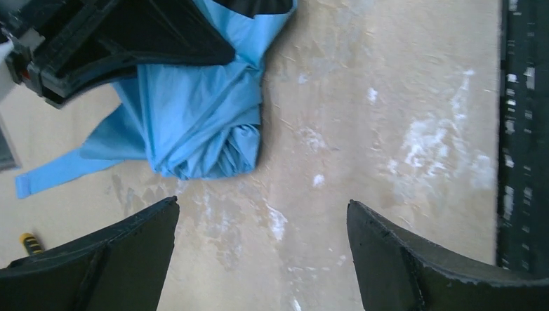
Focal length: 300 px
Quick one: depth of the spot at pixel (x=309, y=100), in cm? ~22.4 cm
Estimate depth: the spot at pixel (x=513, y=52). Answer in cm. ~16.6 cm
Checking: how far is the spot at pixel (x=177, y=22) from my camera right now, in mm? ~199 mm
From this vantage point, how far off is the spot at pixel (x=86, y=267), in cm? ~7.6 cm
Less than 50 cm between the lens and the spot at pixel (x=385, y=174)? yes
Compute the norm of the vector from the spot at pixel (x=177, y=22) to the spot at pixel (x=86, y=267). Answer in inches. ~6.7 in
